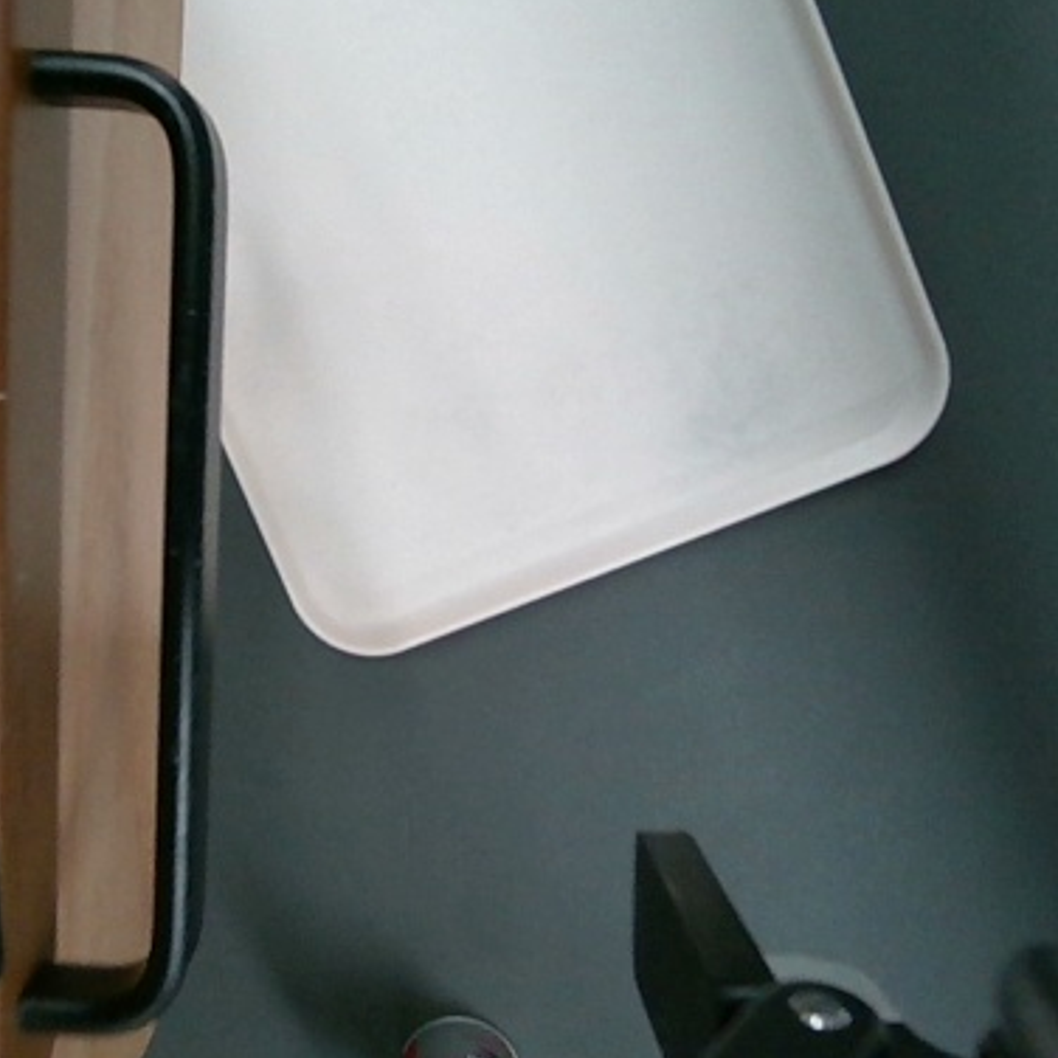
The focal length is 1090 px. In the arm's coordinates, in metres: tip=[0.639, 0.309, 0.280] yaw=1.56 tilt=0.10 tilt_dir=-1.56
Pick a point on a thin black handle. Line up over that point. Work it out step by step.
Thin black handle: at (63, 997)
Going straight down, the gripper lands at: (427, 517)
Error right in the image ~ -0.044 m
Error up in the image ~ -0.033 m
Image right, in the arm's axes = (cos(yaw), sin(yaw)) = (cos(1.56), sin(1.56)) = (0.011, 1.000)
Image up, in the arm's axes = (-sin(yaw), cos(yaw)) = (-1.000, 0.011)
Move = error right * image right + error up * image up = -0.044 * (0.011, 1.000) + (-0.033) * (-1.000, 0.011) = (0.033, -0.044) m
Target = tip + move = (0.639, 0.309) + (0.033, -0.044) = (0.672, 0.265) m
Distance to move = sqrt(0.033**2 + (-0.044)**2) = 0.055 m
Lined up before the move (within 0.02 m)? 0.055 >= 0.02, so no
